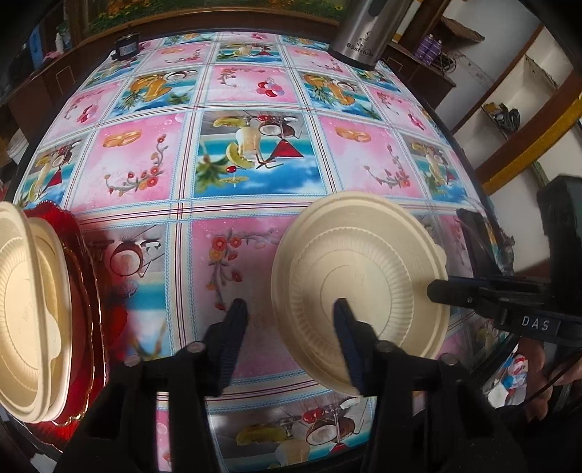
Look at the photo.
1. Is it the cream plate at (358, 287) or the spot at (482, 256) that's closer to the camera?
The cream plate at (358, 287).
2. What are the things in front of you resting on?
They are on a table covered with a colourful patterned tablecloth.
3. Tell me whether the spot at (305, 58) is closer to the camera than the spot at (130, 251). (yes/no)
no
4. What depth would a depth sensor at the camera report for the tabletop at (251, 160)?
About 20.9 cm.
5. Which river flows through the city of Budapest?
The Danube flows through Budapest.
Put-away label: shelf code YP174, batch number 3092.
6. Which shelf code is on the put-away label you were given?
The shelf code is YP174.
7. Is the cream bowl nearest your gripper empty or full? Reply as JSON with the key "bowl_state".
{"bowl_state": "empty"}
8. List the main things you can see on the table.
Cream bowls, a red dish, a patterned tablecloth
